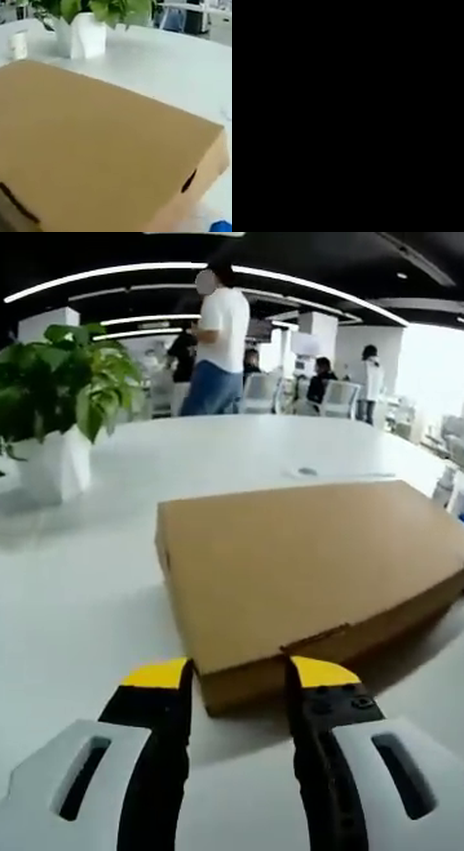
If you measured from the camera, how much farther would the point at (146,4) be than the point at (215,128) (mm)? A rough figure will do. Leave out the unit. 391
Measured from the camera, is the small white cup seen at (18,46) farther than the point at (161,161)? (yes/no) yes
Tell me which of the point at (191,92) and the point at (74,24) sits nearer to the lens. point at (191,92)
